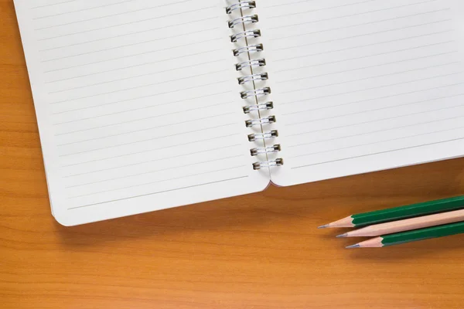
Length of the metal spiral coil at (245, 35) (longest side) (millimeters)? Roughly 20 mm
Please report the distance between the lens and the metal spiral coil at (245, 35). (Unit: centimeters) Roughly 54.6 cm
